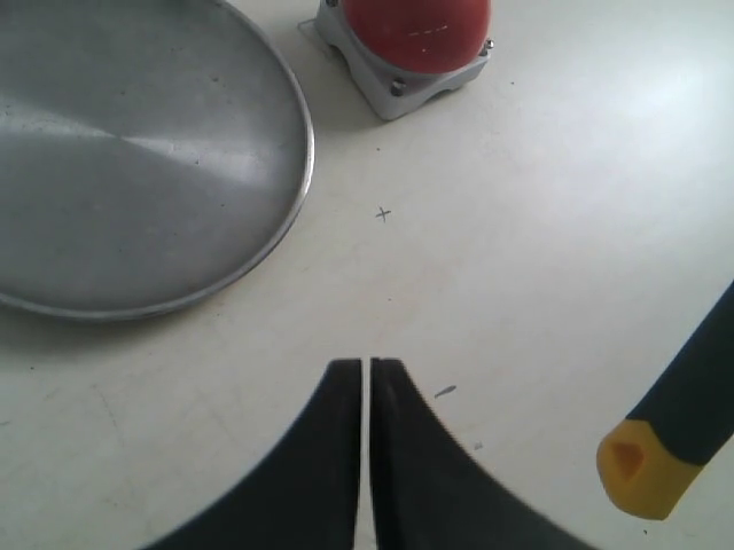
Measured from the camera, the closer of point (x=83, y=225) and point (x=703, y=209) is point (x=83, y=225).
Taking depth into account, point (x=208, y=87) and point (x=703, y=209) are 0.345 metres apart.
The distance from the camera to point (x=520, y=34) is 0.411 metres.
